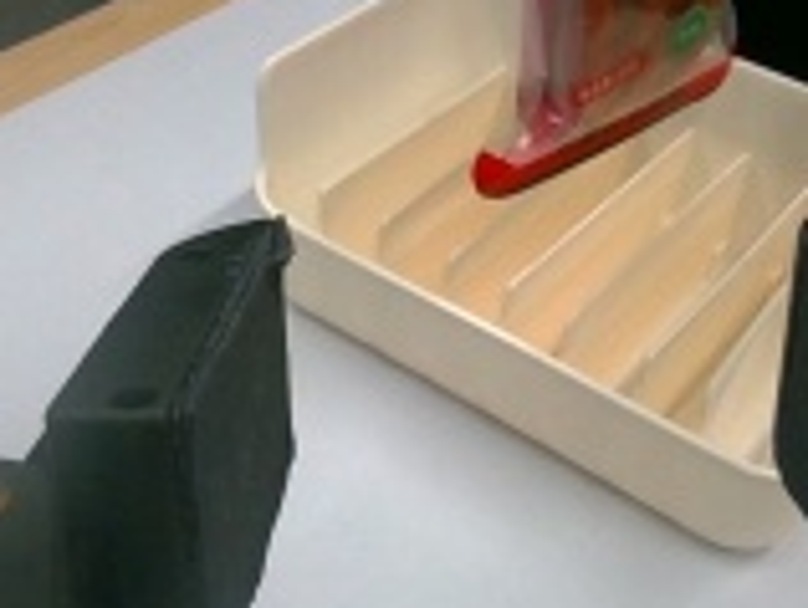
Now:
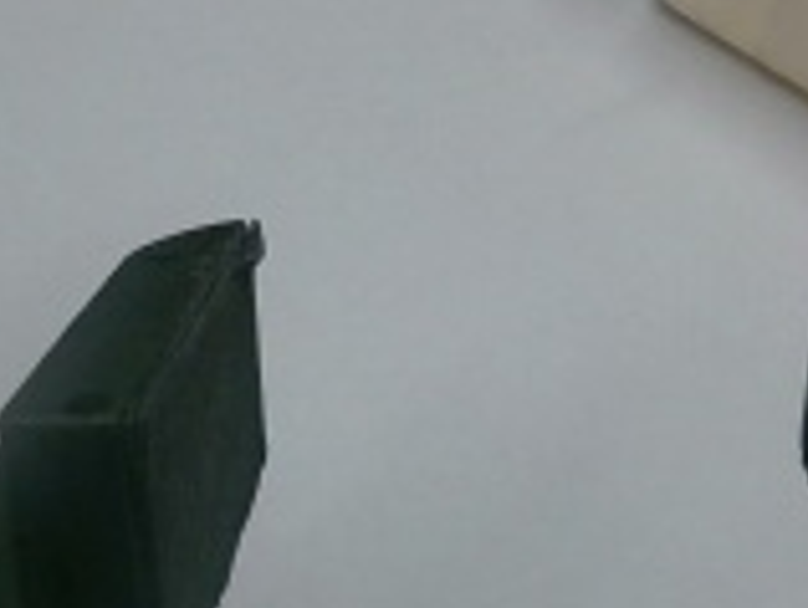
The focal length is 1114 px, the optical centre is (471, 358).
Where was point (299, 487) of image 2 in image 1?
out of view
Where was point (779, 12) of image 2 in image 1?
[380, 316]
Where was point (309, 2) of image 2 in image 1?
out of view
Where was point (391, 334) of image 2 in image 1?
out of view
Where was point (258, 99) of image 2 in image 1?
out of view
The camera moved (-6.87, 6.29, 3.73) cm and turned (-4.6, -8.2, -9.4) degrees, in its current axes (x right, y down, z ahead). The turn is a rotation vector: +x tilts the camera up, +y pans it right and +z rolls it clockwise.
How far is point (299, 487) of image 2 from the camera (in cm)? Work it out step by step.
Same point in image 1: out of view, so can't triangulate
Depth by eye: about 25.7 cm
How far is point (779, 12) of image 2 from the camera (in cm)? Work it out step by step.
Same point in image 1: (380, 316)
Lens distortion: small
Without the rotation = (380, 316) rotated by (4.6, 8.2, 9.4) degrees = (555, 225)
Parallax in x = 555 - 779 = -224 px
Pixels from centre = 555 - 471 = 84 px
Depth = (focal length * move right - pixels from centre * move ahead) / parallax = (1114 * (-6.87) - 84 * 3.73) / (-224) = (-7653.18 - 313.32) / (-224) = -7966.5 / (-224) = 35.6 cm
